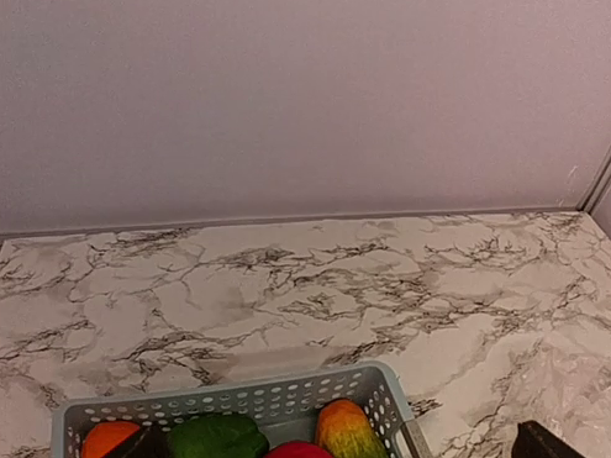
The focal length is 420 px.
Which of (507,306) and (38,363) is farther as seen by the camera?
(507,306)

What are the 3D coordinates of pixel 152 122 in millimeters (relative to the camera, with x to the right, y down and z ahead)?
(-198, -136, 502)

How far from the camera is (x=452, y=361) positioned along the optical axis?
46.2 centimetres

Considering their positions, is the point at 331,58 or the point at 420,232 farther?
the point at 420,232

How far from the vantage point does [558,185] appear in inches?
29.36

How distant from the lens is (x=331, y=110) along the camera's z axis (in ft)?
1.796

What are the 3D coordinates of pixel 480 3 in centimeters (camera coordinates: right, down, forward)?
(23.3, -31.0, 47.5)

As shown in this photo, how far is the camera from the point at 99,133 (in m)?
0.492

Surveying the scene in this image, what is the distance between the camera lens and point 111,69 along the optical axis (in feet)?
1.458

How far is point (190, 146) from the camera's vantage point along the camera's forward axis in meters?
0.538

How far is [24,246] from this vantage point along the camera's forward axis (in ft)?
1.680

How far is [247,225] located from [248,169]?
0.082 m

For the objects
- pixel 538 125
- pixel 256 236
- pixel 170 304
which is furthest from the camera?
pixel 538 125

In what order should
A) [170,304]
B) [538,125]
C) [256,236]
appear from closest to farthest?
[170,304], [256,236], [538,125]

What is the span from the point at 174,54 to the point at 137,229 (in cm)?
25.4

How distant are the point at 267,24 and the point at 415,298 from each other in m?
0.394

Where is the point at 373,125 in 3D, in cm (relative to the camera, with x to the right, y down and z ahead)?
(9.6, -14.8, 57.6)

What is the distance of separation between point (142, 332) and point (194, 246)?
0.153 metres

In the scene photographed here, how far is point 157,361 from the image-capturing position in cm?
41.9

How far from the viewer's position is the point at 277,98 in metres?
0.520

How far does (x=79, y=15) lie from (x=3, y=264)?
0.346m

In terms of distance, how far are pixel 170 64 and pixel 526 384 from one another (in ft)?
1.921

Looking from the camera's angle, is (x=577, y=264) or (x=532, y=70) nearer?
(x=532, y=70)
